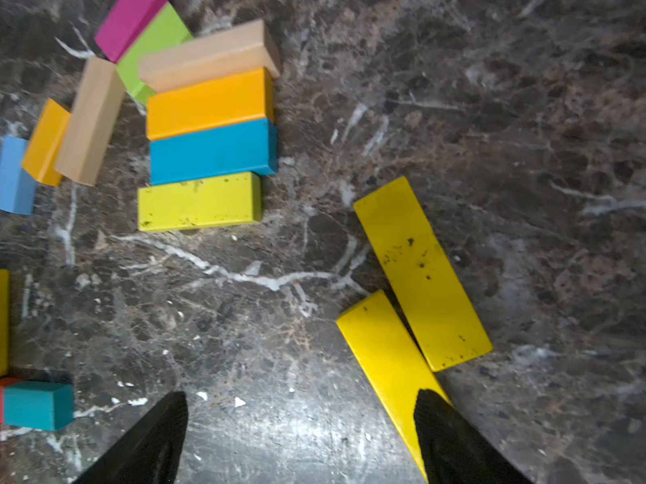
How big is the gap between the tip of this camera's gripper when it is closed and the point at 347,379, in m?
0.08

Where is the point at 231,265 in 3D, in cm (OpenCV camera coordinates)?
(-6.3, 1.5, 18.1)

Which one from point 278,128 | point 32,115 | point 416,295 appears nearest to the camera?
point 416,295

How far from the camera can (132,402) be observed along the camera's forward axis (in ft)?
0.62

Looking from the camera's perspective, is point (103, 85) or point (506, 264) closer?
point (506, 264)

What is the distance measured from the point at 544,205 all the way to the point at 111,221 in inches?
11.24

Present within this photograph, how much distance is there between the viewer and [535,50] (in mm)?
154

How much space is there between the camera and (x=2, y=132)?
9.26 inches

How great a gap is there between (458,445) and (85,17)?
366 mm

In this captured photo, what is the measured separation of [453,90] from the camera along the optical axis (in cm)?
16.0

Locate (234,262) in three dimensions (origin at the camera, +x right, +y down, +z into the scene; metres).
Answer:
(-0.061, 0.013, 0.181)

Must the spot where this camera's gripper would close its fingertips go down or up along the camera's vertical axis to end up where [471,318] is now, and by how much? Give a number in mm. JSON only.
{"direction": "up", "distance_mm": 18}

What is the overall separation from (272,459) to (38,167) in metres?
0.28

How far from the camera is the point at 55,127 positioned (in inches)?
7.94

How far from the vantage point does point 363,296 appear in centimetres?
16.3

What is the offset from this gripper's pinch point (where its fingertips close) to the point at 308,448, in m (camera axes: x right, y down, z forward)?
(-0.001, 0.065, 0.071)

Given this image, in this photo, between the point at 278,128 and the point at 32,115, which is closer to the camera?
the point at 278,128

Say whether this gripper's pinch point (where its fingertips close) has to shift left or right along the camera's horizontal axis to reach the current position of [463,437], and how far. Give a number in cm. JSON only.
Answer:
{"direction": "right", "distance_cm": 4.5}

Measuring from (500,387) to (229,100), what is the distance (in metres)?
0.22

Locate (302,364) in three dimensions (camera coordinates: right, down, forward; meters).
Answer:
(-0.014, 0.071, 0.168)

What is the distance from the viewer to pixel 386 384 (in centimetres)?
14.5

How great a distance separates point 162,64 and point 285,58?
0.08 meters

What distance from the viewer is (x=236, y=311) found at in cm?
17.8

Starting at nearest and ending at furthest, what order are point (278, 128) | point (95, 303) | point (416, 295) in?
point (416, 295) → point (278, 128) → point (95, 303)

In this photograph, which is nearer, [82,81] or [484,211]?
[484,211]

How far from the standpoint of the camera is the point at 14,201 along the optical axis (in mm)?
208

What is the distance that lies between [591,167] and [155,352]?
0.28m
